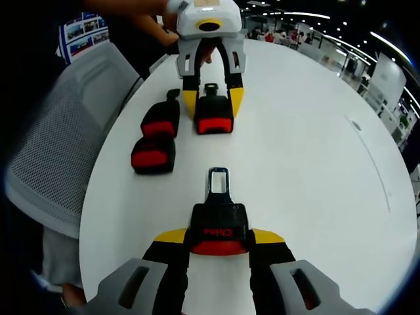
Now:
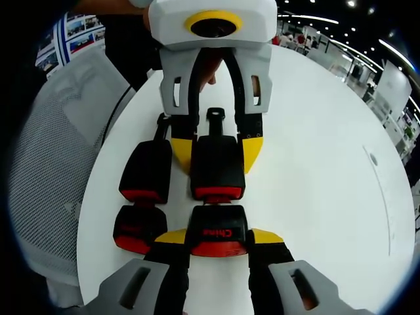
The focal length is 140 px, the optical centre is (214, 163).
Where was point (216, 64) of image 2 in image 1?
[211, 49]
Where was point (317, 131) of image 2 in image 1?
[297, 100]
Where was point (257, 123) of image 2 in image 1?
[239, 80]
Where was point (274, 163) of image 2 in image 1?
[259, 115]
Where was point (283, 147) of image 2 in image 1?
[266, 106]
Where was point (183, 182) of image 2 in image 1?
[189, 125]
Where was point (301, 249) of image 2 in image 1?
[291, 175]
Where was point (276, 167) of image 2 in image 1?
[260, 117]
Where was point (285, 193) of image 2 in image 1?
[269, 133]
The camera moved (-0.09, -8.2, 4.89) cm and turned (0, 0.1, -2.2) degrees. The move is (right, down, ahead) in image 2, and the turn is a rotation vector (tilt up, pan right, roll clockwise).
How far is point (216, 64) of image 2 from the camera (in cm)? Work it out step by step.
Match in image 1: (211, 49)
Lens distortion: too large to triangulate
Depth ≈ 12.0 cm
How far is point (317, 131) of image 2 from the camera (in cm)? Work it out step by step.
Match in image 1: (297, 100)
Lens distortion: too large to triangulate
Depth ≈ 22.4 cm
